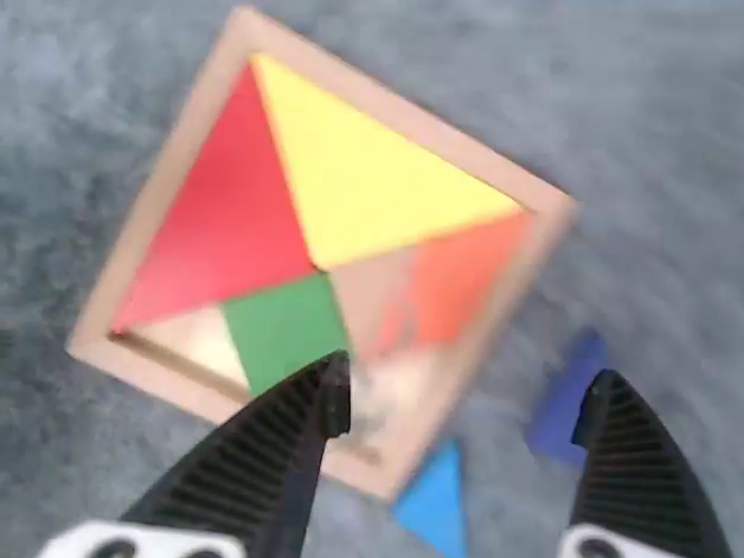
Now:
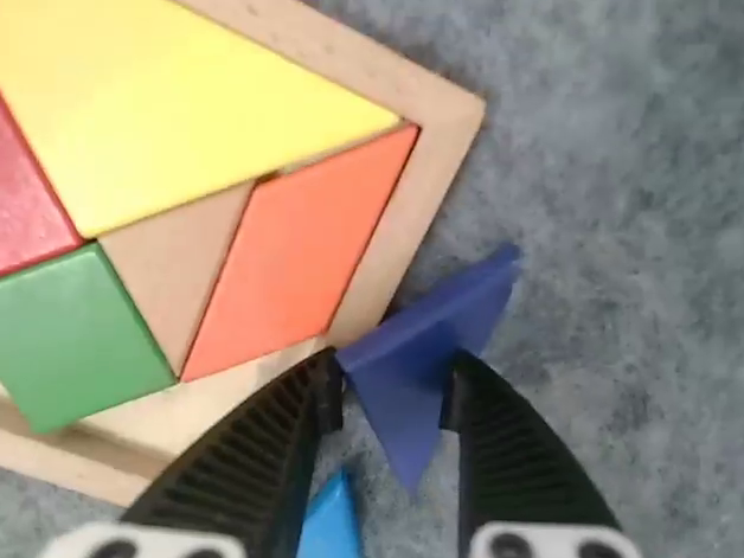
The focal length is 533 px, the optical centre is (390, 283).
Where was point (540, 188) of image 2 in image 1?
[605, 254]
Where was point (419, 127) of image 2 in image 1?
[537, 213]
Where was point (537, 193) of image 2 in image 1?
[603, 257]
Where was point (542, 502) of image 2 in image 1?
on the gripper
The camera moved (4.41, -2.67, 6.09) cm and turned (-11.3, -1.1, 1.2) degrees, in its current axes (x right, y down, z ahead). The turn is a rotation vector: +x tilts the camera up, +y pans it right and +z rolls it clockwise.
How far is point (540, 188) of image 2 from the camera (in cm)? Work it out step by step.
Match in image 1: (605, 254)
Lens distortion: small
With the camera's turn undone = (605, 254) rotated by (11.3, 1.1, -1.2) degrees = (622, 140)
Disparity in x = 622 - 540 = 82 px
Pixels from centre = 622 - 390 = 232 px
Depth = (focal length × move right - pixels from centre × move ahead) / disparity = (533 × 4.41 - 232 × 6.09) / 82 = (2350.53 - 1412.88) / 82 = 937.65 / 82 = 11.4 cm
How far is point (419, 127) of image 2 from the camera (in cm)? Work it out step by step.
Match in image 1: (537, 213)
Lens distortion: small
With the camera's turn undone = (537, 213) rotated by (11.3, 1.1, -1.2) degrees = (553, 98)
Disparity in x = 553 - 419 = 134 px
Pixels from centre = 553 - 390 = 163 px
Depth = (focal length × move right - pixels from centre × move ahead) / disparity = (533 × 4.41 - 163 × 6.09) / 134 = (2350.53 - 992.67) / 134 = 1357.86 / 134 = 10.1 cm
